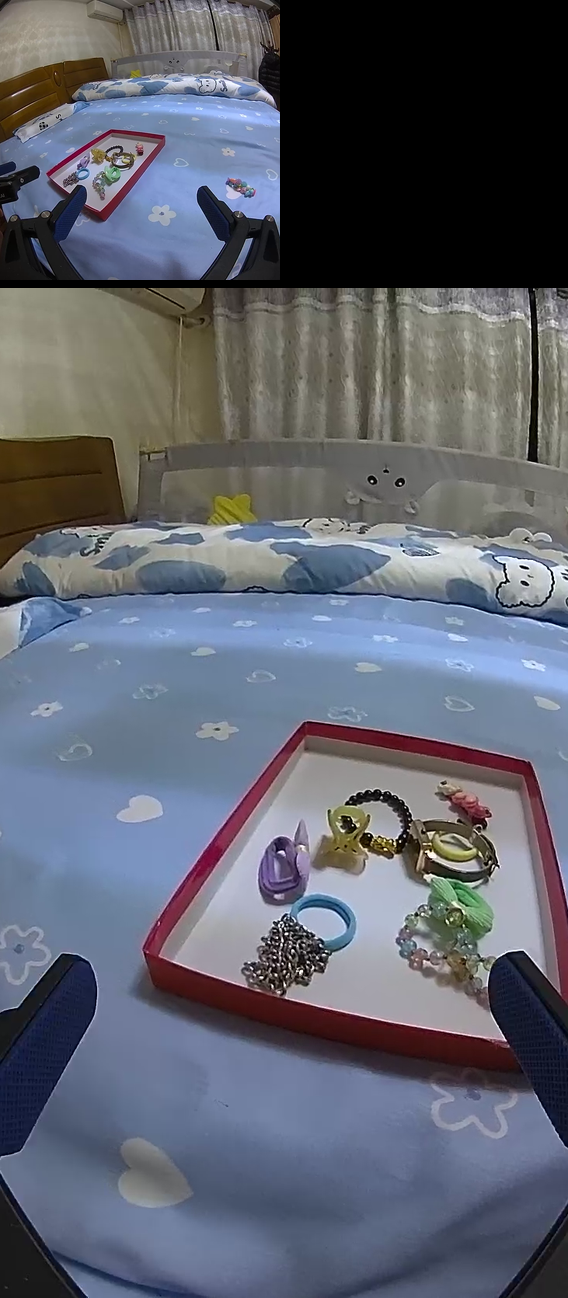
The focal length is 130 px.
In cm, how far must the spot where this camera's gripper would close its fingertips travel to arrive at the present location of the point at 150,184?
13.7

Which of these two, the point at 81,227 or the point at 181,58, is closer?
the point at 81,227

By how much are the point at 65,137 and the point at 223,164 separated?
0.631 meters

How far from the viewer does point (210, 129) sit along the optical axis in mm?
435

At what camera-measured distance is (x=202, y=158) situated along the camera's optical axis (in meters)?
0.304

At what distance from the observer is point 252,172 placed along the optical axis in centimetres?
21.9

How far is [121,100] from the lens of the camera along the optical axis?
3.409ft

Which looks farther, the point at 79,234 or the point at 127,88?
the point at 127,88

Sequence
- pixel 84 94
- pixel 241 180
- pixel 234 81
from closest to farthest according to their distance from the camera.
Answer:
pixel 241 180
pixel 234 81
pixel 84 94

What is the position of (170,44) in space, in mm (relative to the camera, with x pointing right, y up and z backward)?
(535, 1678, -1831)

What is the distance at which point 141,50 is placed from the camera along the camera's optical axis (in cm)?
210.1

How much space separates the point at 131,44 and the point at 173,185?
2717mm

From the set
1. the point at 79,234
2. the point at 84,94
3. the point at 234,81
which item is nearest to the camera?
the point at 79,234

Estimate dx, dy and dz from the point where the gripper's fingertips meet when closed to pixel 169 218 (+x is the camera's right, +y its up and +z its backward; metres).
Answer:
(0.046, -0.077, -0.050)

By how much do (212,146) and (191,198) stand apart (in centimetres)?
20.2

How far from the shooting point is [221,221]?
0.059 metres

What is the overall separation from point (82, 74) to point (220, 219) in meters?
1.828

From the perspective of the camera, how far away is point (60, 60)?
1181 millimetres

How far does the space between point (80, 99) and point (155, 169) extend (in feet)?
4.375

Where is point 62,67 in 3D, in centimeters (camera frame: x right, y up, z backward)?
(-89.4, 85.5, -118.7)

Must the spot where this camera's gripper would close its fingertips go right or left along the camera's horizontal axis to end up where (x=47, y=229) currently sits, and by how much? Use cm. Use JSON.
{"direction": "left", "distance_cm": 5.2}

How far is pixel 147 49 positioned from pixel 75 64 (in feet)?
4.588

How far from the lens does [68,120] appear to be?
853mm

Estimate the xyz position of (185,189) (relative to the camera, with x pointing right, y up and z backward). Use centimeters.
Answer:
(8.5, -9.3, -22.7)

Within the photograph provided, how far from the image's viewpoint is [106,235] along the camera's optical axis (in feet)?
0.517

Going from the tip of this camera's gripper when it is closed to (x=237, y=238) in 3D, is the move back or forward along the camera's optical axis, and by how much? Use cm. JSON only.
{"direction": "back", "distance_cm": 8.9}

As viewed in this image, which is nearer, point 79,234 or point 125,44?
point 79,234
